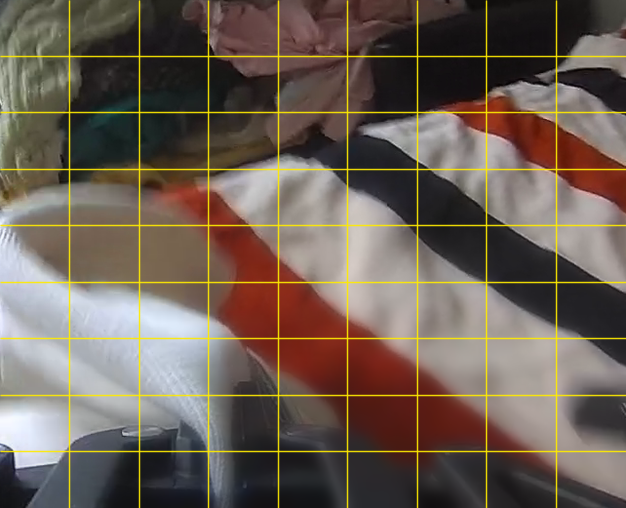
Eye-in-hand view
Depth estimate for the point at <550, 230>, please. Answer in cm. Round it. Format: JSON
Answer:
{"value_cm": 65}
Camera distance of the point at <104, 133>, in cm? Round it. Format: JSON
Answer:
{"value_cm": 129}
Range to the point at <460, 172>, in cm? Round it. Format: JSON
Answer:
{"value_cm": 74}
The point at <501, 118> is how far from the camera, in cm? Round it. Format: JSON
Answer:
{"value_cm": 84}
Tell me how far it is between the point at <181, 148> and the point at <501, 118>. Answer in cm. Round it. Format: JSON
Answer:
{"value_cm": 70}
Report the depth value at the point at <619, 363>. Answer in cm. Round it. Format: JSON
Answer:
{"value_cm": 46}
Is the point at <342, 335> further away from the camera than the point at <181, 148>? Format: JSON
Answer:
{"value": false}
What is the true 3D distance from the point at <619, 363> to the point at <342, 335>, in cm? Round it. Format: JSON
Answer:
{"value_cm": 20}
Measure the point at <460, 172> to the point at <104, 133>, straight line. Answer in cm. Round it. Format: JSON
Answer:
{"value_cm": 77}
